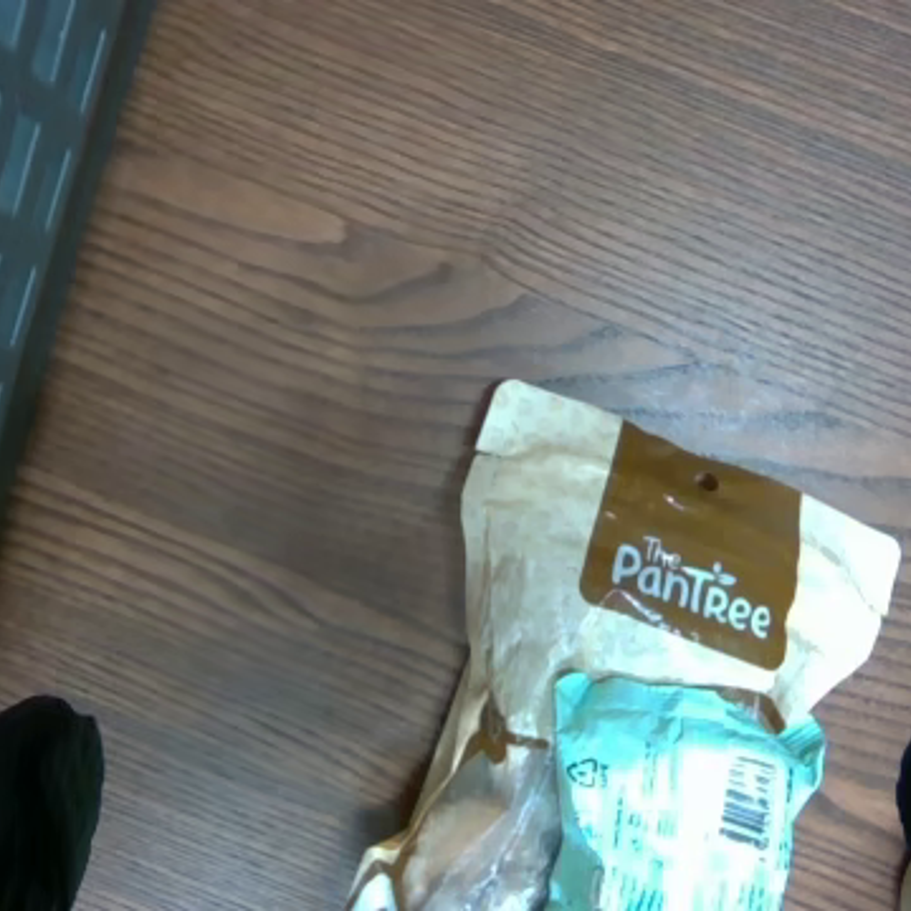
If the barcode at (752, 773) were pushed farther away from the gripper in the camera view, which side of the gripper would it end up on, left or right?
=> right
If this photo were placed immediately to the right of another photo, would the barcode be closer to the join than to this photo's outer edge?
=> no
